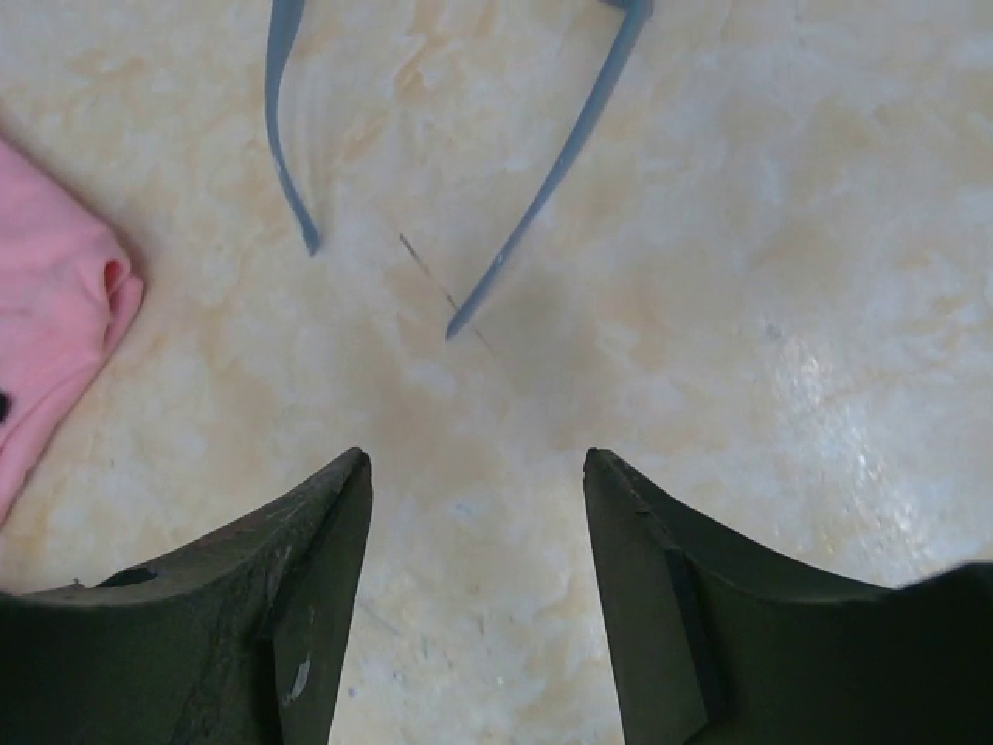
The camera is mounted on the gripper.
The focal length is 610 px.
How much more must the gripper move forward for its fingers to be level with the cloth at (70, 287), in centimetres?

12.5 centimetres

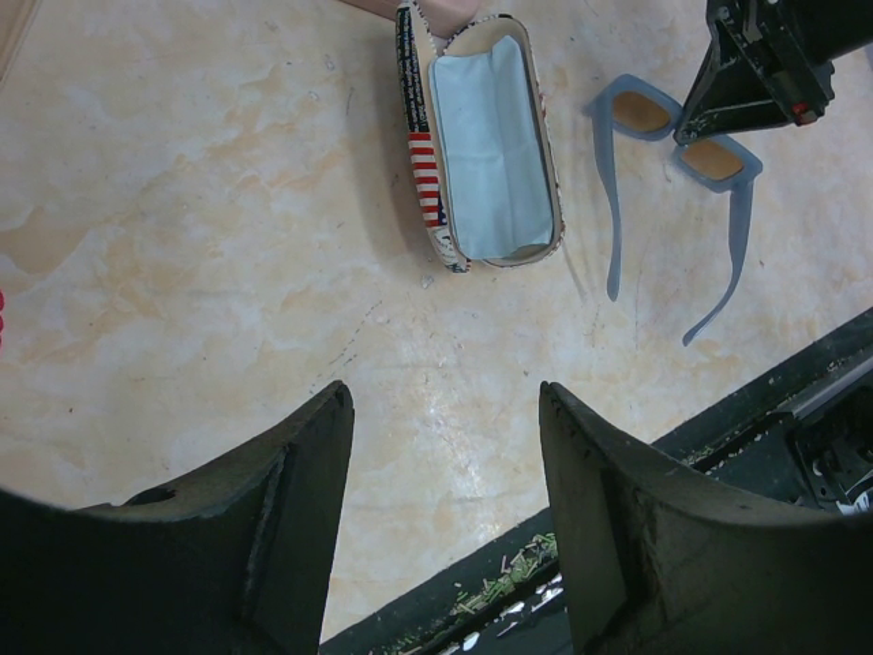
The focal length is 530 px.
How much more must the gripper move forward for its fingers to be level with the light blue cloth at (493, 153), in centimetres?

22.7 centimetres

